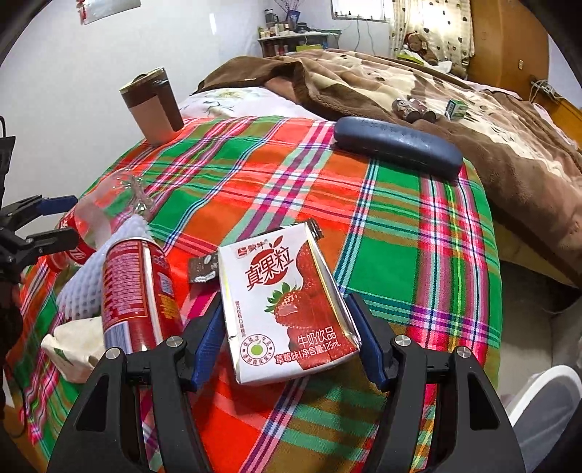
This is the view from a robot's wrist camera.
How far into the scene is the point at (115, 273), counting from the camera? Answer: roughly 9.8 centimeters
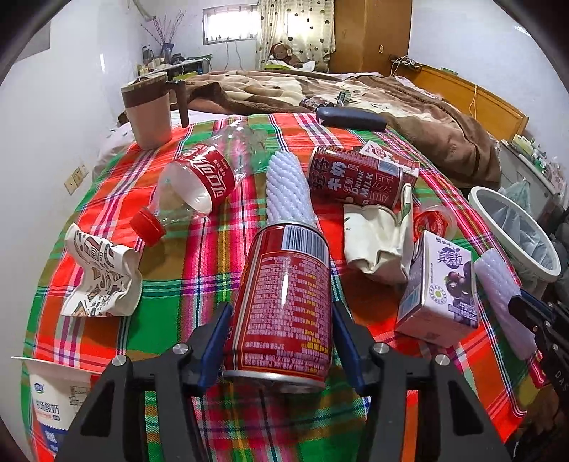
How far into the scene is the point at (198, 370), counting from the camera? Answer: roughly 6.7 centimeters
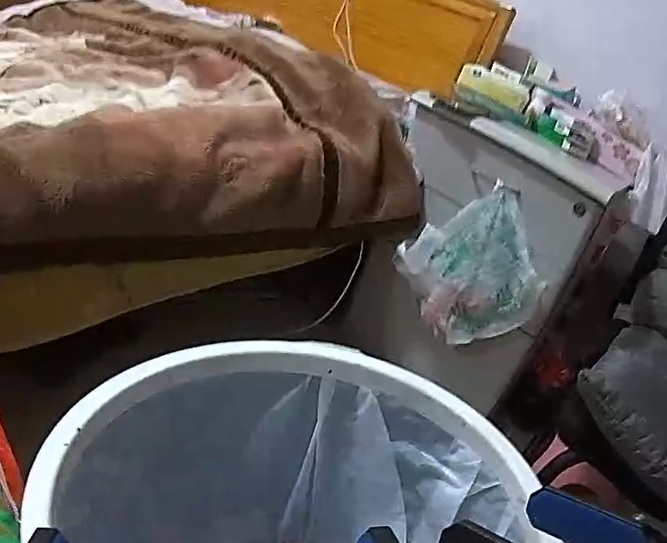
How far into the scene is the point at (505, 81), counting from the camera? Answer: roughly 104.8 centimeters
